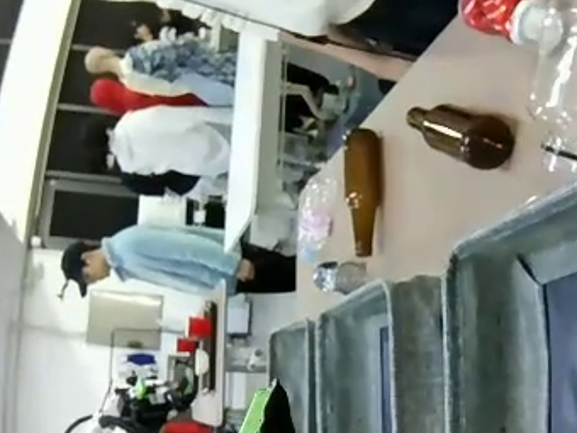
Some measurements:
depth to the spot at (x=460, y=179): 66 cm.
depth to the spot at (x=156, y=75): 365 cm.
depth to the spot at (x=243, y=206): 215 cm.
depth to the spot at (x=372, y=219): 86 cm.
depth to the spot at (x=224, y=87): 369 cm.
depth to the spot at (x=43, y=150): 593 cm.
